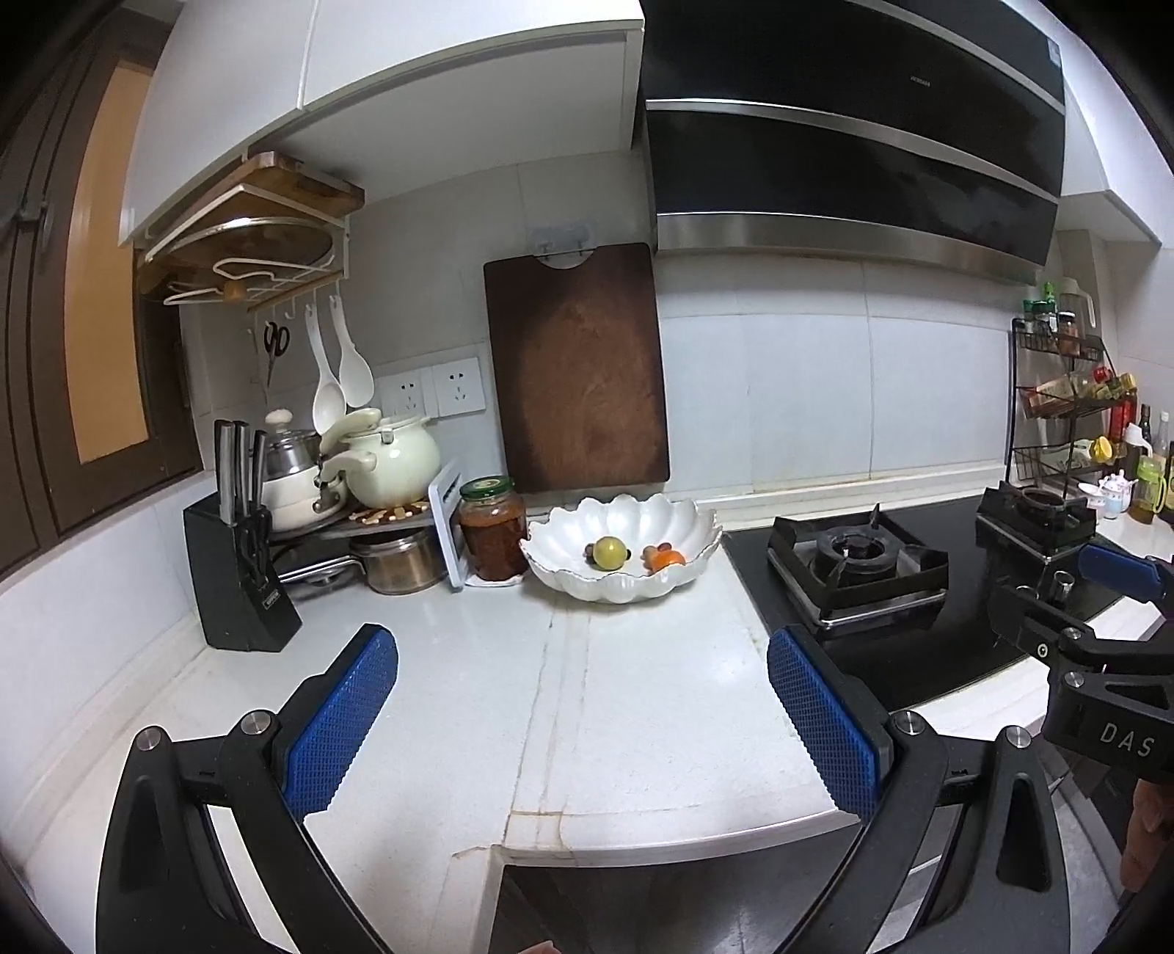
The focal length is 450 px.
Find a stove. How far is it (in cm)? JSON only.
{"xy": [855, 569], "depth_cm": 47.9}
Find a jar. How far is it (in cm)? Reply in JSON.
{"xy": [494, 527], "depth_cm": 64.0}
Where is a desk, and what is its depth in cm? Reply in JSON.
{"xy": [588, 698], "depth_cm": 41.8}
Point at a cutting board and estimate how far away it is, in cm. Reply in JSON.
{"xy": [580, 368], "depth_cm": 69.1}
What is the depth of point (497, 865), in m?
0.252
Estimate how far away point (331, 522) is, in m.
0.633
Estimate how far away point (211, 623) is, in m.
0.498
